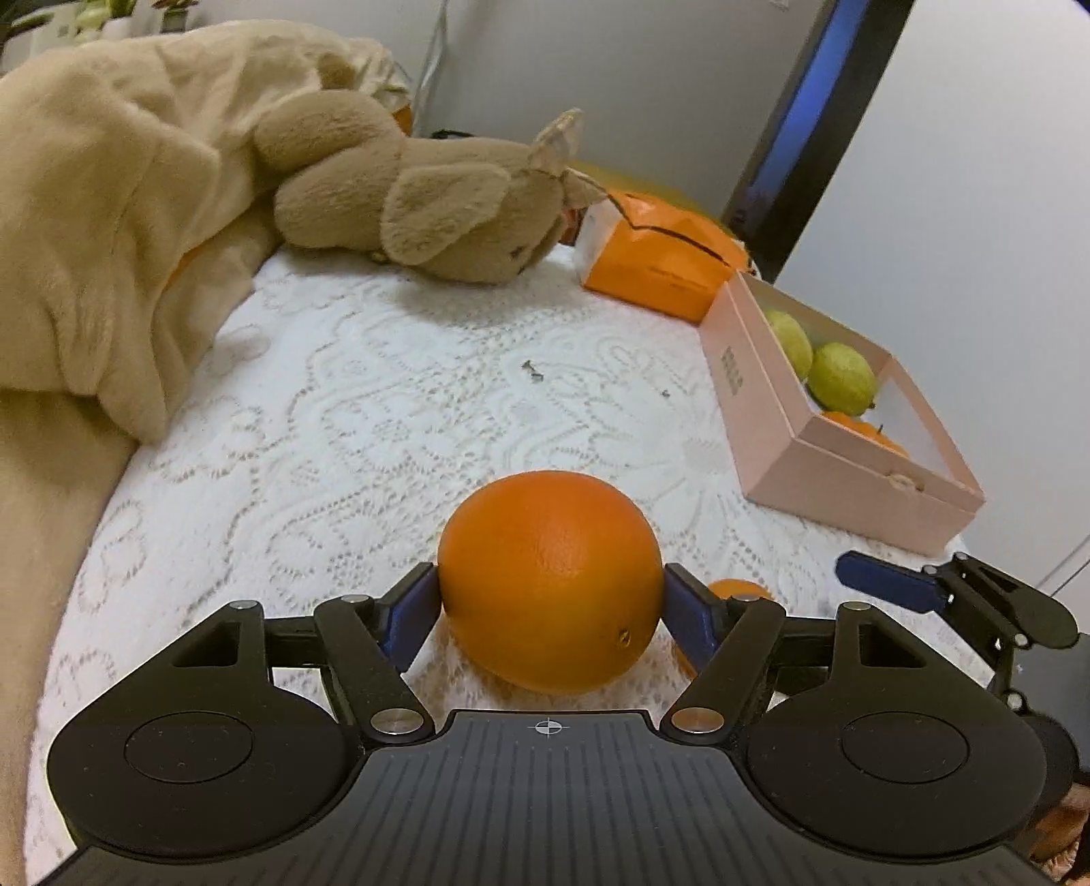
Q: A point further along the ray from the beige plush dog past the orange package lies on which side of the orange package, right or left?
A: Right
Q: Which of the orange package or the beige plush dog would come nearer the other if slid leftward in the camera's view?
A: The orange package
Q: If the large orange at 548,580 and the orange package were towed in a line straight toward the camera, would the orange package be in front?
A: No
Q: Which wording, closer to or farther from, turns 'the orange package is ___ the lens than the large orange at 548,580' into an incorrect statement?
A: Closer to
